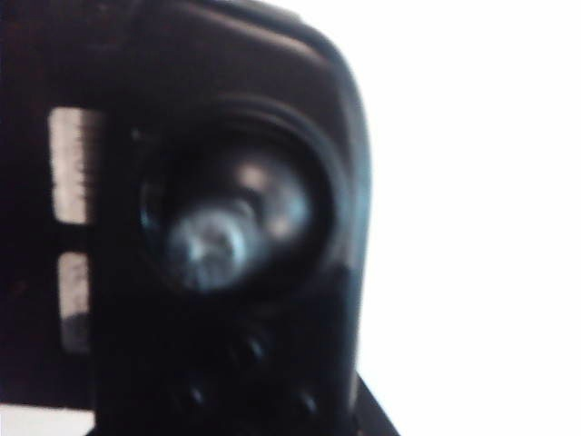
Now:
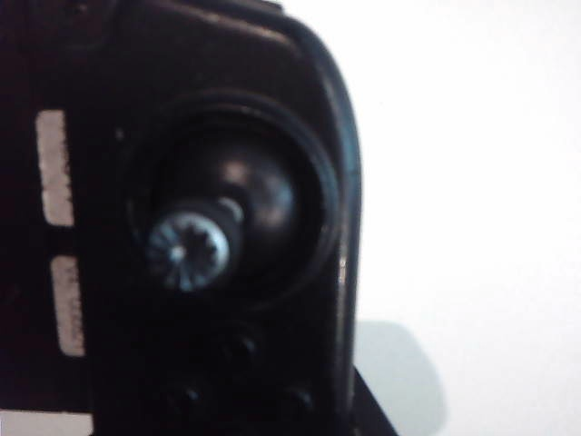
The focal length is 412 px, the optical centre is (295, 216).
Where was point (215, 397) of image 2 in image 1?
moved
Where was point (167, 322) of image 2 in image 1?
moved
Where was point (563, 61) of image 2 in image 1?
out of view
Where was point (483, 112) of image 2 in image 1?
out of view
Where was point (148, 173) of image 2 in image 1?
moved
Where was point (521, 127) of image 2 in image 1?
out of view
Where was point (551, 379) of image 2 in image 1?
out of view
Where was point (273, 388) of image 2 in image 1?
moved
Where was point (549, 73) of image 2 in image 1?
out of view
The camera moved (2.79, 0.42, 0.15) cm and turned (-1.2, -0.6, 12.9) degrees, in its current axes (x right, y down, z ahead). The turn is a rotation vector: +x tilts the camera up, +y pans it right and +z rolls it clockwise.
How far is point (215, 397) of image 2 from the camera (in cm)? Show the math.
In image 1: it moved, so can't triangulate
Depth: about 6.7 cm
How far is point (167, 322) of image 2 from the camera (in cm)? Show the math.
In image 1: it moved, so can't triangulate
Depth: about 6.5 cm
